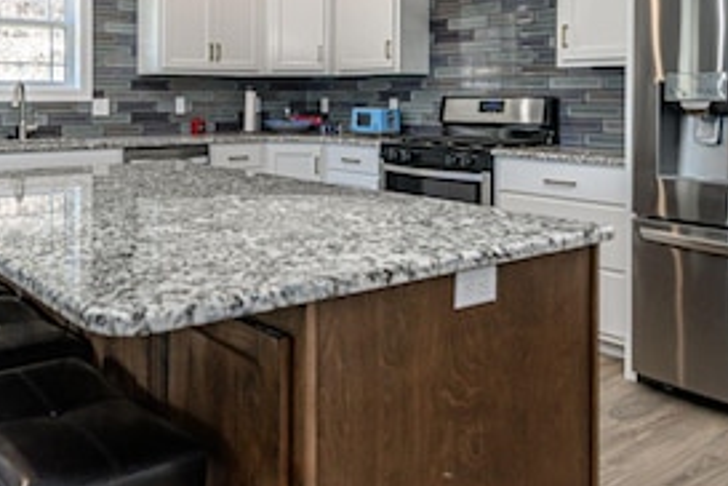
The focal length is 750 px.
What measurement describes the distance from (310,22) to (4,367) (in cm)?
373

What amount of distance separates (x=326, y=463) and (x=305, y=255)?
32cm

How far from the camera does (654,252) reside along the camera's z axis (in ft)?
10.4

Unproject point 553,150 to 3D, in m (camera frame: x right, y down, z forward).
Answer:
(0.86, -0.45, 3.66)

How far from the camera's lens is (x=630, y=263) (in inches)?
130

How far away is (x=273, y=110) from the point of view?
564cm

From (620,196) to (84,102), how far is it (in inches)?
126

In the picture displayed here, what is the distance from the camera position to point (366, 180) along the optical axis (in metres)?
4.58

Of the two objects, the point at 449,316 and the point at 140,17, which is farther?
the point at 140,17

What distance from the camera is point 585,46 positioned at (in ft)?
12.7

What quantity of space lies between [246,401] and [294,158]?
3.70 meters

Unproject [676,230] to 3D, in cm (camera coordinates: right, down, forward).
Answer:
(116, -7, 309)

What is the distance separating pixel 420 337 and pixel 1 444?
73 centimetres

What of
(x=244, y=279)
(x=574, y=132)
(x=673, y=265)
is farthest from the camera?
(x=574, y=132)

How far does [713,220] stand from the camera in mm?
2990

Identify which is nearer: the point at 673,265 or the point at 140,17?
the point at 673,265

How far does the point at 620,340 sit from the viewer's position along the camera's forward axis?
3693 mm

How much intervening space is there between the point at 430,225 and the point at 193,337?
538mm

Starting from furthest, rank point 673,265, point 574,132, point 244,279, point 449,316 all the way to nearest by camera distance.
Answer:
point 574,132 > point 673,265 > point 449,316 > point 244,279

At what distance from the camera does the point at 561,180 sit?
3.60m

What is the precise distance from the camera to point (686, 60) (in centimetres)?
296

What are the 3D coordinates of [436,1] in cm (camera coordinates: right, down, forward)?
(46, -159, 485)

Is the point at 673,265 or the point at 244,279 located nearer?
the point at 244,279
